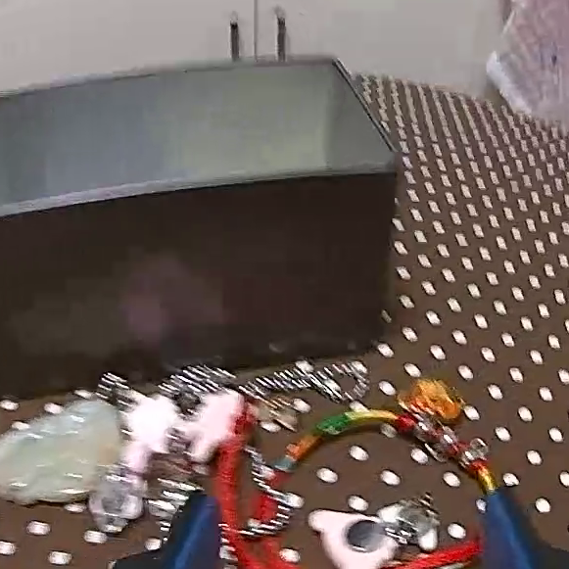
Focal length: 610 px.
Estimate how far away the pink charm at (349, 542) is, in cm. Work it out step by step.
Physical size ≈ 1.6 cm
Edge pixels: (327, 555), (383, 524)
Size in the image = √((383 - 327)² + (555 - 524)²) = 64 px
Depth = focal length · physical size / size in the image = 610 · 1.6 / 64 = 15.2 cm
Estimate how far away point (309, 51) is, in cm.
83.5
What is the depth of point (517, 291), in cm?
22.2
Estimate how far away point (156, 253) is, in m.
0.147
